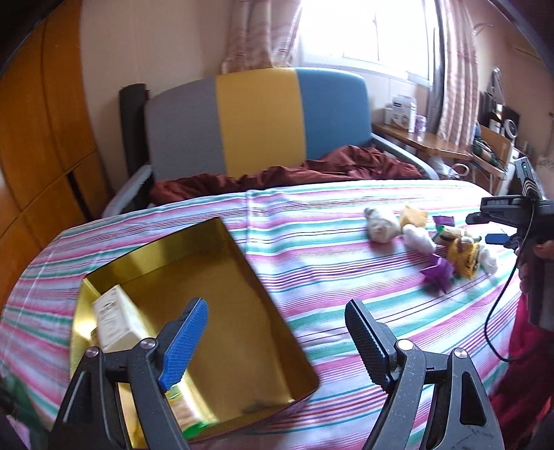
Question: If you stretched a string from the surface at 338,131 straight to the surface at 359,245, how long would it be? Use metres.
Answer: 0.792 m

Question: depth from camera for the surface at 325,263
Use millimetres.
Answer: 301 mm

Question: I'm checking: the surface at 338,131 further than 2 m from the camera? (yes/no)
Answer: No

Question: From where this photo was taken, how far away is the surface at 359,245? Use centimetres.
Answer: 32.8 cm

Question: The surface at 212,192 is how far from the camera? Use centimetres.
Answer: 55.2 cm

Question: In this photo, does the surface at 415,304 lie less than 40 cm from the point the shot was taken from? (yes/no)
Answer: Yes

